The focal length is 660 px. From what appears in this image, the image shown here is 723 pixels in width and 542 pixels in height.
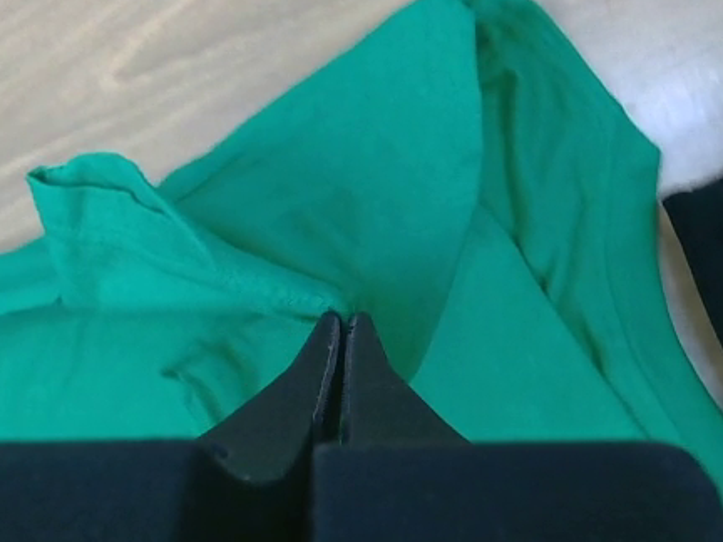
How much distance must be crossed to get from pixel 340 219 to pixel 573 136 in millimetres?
100

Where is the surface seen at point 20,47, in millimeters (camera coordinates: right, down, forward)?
(-177, -116, 336)

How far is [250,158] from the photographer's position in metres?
0.28

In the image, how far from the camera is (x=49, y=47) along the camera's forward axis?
33.1 centimetres

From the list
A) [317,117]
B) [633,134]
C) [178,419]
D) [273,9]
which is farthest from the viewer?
[178,419]

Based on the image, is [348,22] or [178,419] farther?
[178,419]

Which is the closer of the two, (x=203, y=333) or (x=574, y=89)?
(x=574, y=89)

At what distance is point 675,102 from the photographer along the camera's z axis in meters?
0.25

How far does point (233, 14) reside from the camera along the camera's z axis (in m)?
0.30

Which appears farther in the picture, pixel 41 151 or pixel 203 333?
pixel 41 151

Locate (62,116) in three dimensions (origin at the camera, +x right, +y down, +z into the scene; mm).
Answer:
(-152, -79, 332)

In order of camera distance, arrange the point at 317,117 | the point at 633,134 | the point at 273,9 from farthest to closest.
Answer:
the point at 273,9
the point at 317,117
the point at 633,134

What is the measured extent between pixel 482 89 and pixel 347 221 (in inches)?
3.07

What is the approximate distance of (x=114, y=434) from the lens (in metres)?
0.33

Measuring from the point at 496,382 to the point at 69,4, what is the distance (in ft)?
0.91

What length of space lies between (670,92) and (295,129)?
0.497 ft

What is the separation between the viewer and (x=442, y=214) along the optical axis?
0.26 metres

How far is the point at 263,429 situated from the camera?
0.281 ft

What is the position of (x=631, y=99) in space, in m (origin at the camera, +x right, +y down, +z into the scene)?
(0.108, -0.068, 0.256)

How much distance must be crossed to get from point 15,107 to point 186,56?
0.10m

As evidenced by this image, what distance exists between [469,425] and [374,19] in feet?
0.58

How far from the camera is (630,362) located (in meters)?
0.26

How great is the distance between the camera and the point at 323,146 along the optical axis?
0.893 ft
